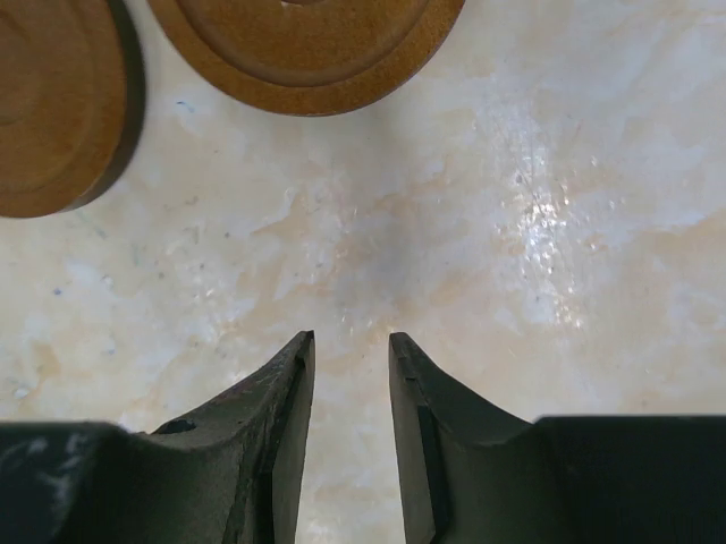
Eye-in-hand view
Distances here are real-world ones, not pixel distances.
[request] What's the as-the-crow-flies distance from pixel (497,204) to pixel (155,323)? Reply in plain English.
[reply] The Euclidean distance from pixel (497,204) to pixel (155,323) measures 14.9 cm.
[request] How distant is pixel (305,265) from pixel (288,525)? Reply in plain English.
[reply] The segment joining pixel (288,525) and pixel (305,265) has a length of 9.8 cm.
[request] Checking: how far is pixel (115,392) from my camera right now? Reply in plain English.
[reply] The camera is separated from pixel (115,392) by 20.7 cm.
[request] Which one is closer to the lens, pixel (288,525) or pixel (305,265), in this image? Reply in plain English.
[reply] Weighing pixel (288,525) against pixel (305,265) for camera distance, the nearer is pixel (288,525).
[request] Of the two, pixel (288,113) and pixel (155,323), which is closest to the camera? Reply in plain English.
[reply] In this photo, of pixel (288,113) and pixel (155,323), the one closer to the camera is pixel (288,113).
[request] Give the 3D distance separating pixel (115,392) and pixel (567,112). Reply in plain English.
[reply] Pixel (115,392) and pixel (567,112) are 22.3 cm apart.
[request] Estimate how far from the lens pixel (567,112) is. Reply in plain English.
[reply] From the look of it, pixel (567,112) is 14.6 cm from the camera.
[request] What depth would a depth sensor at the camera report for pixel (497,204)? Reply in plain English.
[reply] The camera depth at pixel (497,204) is 15.9 cm.
